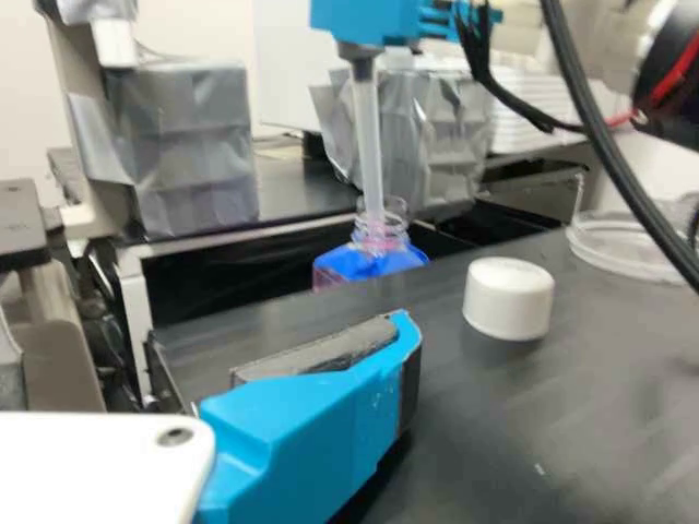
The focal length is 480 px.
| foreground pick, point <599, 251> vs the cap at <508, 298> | cap at <508, 298> |
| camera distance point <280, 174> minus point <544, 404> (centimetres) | 39 |
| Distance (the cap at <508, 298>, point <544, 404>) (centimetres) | 5 |
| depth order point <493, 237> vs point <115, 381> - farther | point <493, 237> |
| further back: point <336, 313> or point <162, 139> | point <162, 139> |
